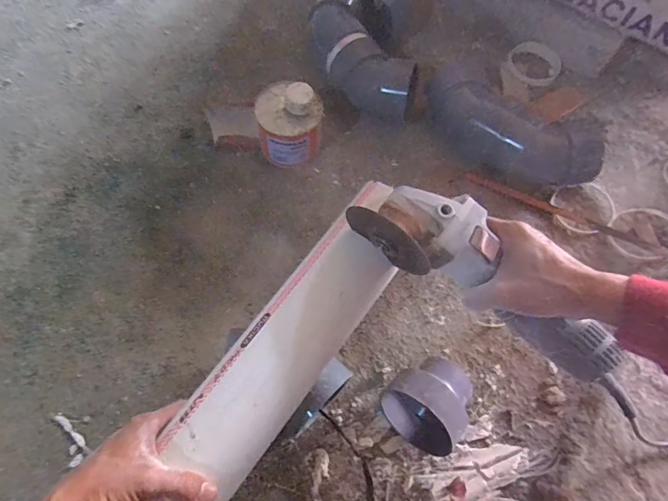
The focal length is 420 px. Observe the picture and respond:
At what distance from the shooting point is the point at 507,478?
497mm

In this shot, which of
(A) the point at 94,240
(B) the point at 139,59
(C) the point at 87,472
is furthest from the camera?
(B) the point at 139,59

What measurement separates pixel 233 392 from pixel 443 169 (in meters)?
0.50

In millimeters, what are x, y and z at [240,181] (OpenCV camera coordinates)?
(-154, -114, 689)

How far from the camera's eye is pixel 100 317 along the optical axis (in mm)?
597

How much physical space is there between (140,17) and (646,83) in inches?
38.37

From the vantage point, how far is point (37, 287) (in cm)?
61.3

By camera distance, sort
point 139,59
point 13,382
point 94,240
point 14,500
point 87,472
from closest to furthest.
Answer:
point 87,472 → point 14,500 → point 13,382 → point 94,240 → point 139,59

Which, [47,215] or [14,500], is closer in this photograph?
[14,500]

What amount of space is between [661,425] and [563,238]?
270mm

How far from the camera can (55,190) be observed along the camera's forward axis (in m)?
0.68

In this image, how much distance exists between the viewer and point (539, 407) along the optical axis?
536mm

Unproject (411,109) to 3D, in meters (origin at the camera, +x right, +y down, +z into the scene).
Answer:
(0.128, -0.233, 0.700)

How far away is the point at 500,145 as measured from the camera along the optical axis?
65.3 cm

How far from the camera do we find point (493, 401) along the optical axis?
0.55 metres

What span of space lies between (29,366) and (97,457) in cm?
31.4

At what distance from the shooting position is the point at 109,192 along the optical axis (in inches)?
26.80

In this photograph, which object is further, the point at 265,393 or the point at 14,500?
the point at 14,500

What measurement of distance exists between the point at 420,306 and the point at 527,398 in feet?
0.57

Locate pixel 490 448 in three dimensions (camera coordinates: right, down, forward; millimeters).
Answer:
(190, 241, 518)

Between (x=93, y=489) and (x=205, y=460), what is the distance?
0.08 meters

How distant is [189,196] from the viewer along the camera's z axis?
0.68 meters

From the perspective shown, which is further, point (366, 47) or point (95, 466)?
point (366, 47)
